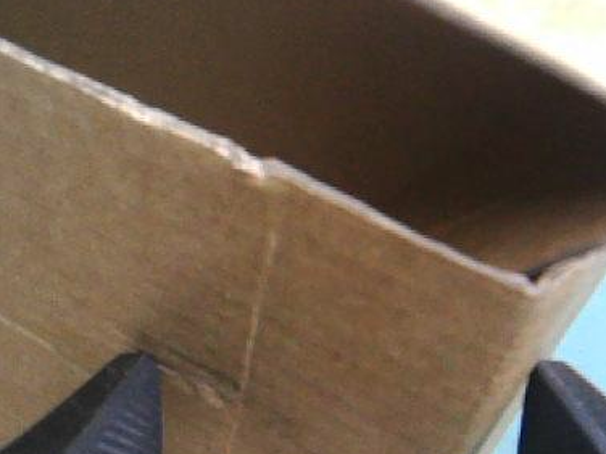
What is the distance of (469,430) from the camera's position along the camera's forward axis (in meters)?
0.11

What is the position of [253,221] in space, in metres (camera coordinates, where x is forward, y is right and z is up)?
(0.102, -0.006, 0.001)

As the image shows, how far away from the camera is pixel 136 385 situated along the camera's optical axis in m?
0.11

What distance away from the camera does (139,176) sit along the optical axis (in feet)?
0.35

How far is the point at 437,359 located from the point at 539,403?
0.02m

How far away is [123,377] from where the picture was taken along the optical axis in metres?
0.11

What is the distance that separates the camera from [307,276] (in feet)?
0.34

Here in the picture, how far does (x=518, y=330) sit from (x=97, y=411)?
0.05 metres

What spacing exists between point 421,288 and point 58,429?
0.150 feet

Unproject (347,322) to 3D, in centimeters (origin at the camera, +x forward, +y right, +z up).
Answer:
(10.5, 0.6, -1.3)

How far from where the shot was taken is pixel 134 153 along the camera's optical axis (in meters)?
0.10

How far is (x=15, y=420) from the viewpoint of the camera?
16.9 centimetres

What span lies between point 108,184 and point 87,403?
0.095 ft

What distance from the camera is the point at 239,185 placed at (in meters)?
0.10

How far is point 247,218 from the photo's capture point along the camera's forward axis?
102 millimetres

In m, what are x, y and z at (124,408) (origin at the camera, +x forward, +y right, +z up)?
(0.104, -0.023, -0.023)
